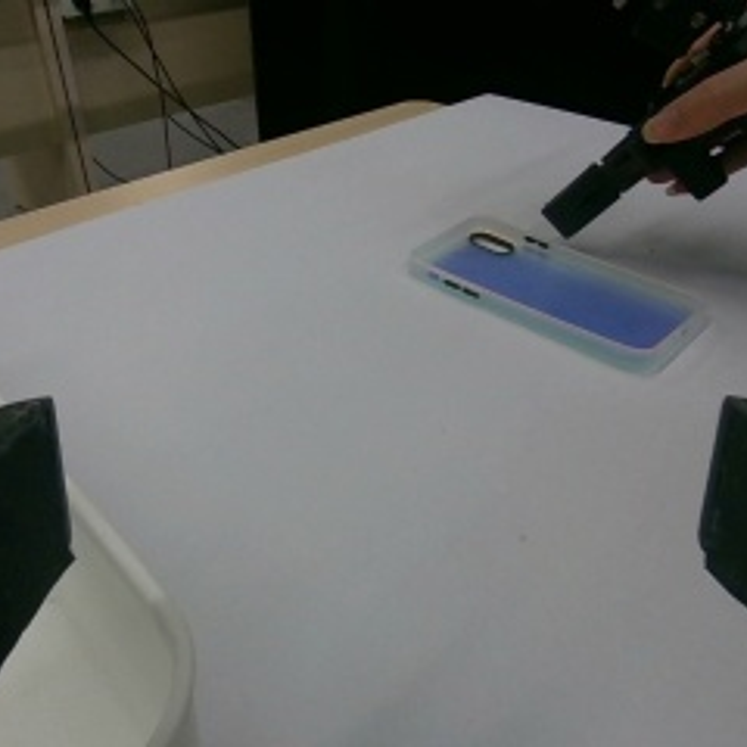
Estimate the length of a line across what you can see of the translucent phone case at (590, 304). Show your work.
Actual size: about 15.9 cm
Edge pixels: (436, 238), (684, 344)
Size in pixels = sqrt((684 - 436)^2 + (344 - 238)^2) = 270 px
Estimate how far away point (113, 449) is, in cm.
27.2
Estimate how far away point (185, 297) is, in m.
0.38
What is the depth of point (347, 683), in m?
0.19
